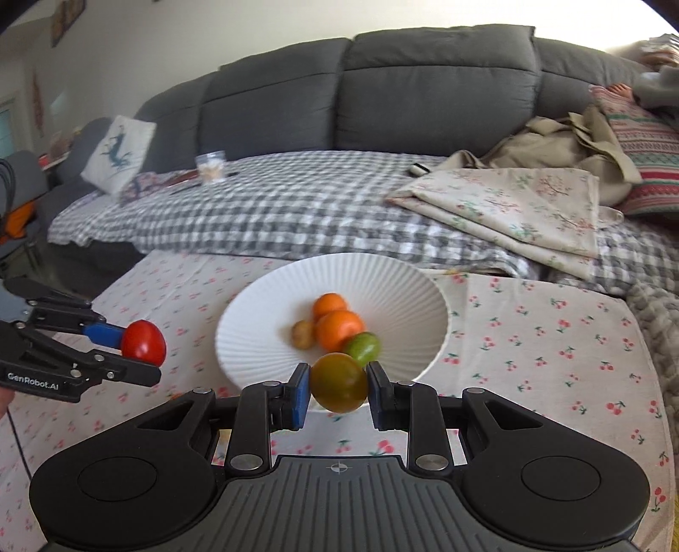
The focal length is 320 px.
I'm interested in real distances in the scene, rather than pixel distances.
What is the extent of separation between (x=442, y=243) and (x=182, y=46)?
164.2 cm

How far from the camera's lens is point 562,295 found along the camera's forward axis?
0.286 m

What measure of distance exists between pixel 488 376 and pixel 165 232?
599 mm

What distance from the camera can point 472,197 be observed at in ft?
1.371

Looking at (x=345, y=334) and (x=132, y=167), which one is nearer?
(x=345, y=334)

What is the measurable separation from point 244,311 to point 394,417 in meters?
0.248

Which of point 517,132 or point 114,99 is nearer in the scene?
point 517,132

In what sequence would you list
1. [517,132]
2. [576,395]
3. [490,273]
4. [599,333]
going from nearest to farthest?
[576,395], [599,333], [490,273], [517,132]

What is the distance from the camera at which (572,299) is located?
0.279 meters

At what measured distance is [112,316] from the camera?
0.397 meters

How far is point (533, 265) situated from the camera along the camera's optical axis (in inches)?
13.45

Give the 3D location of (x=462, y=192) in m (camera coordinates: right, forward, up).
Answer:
(0.182, 0.434, 0.151)

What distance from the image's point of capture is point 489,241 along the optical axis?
14.47 inches

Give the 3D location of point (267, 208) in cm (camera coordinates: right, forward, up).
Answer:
(-12.0, 49.3, 13.8)

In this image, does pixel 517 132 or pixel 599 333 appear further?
pixel 517 132

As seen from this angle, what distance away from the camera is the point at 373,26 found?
32.82 inches

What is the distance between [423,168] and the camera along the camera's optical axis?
578 mm

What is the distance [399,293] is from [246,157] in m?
0.885

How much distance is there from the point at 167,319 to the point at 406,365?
1.036 feet

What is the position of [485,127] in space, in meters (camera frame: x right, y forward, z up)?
(0.361, 0.652, 0.414)

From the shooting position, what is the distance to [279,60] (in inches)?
34.66

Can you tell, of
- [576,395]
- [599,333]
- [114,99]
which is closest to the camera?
[576,395]

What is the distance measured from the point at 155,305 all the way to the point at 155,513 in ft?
1.451
